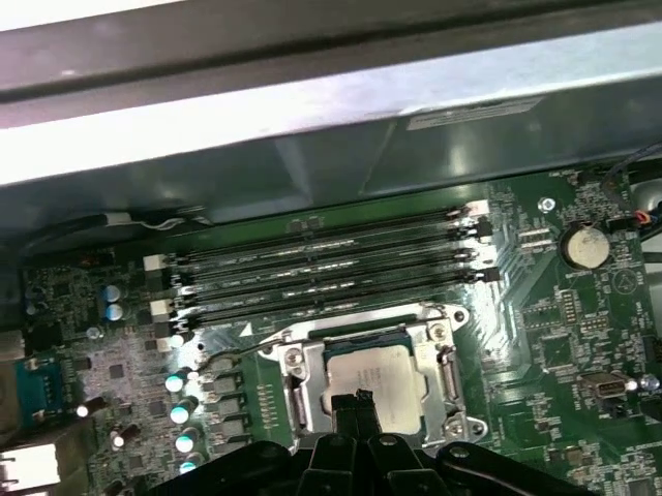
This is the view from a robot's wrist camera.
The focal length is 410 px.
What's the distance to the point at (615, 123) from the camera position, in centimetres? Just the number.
12.9

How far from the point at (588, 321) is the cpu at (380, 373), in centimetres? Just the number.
10.6

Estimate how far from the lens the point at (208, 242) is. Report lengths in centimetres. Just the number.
19.9

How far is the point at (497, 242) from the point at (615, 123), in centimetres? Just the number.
8.0

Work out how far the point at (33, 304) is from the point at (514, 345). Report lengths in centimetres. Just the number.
23.4

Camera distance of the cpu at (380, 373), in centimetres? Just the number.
19.1

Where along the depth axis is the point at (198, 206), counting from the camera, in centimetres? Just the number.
16.6

